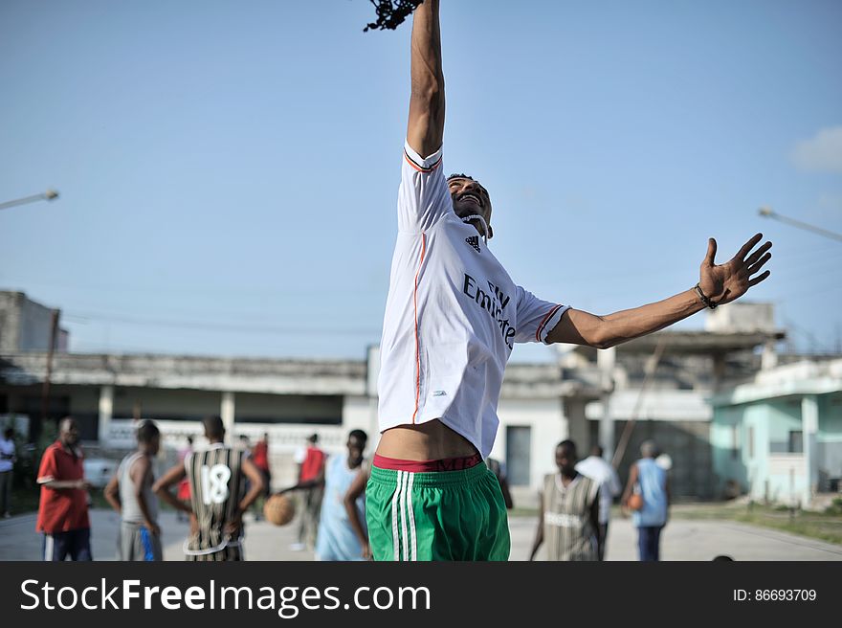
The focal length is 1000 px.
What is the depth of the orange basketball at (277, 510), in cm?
844.5
